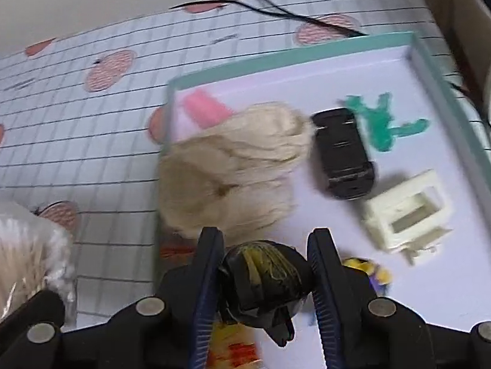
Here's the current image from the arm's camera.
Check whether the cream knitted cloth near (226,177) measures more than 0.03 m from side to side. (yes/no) Yes.
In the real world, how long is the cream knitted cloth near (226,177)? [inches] 4 in.
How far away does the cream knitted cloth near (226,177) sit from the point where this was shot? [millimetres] 220 mm.
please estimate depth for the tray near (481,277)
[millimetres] 195 mm.
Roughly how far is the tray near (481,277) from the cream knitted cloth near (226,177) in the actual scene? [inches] 7 in.
